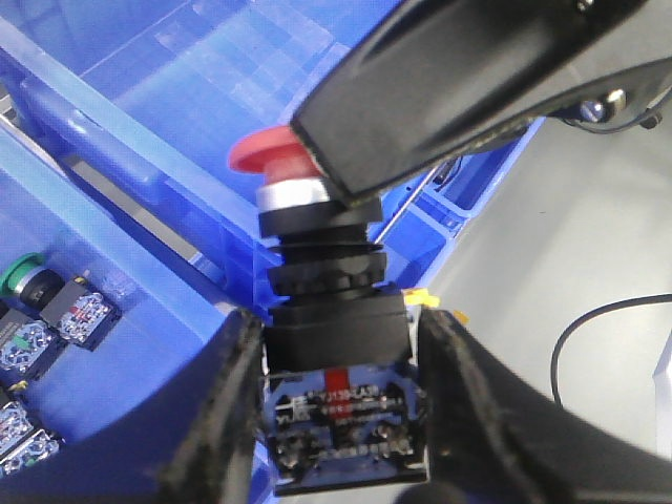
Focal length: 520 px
Need the closer of the point at (71, 266) and the point at (165, 179) to the camera.

That would be the point at (165, 179).

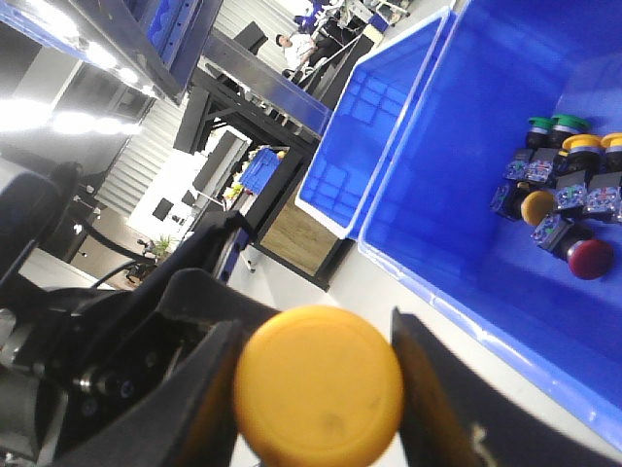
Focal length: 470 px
Need the closer of the point at (238, 72) and the point at (380, 355) to the camera.

That would be the point at (380, 355).

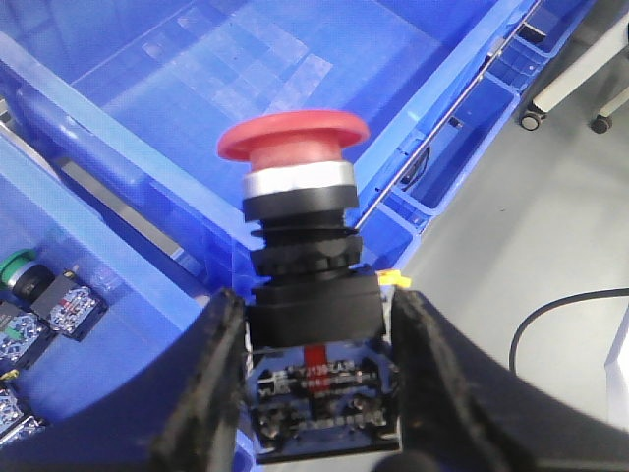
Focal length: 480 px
Need the closer of the point at (544, 121) and the point at (97, 256) to the camera.

That would be the point at (97, 256).

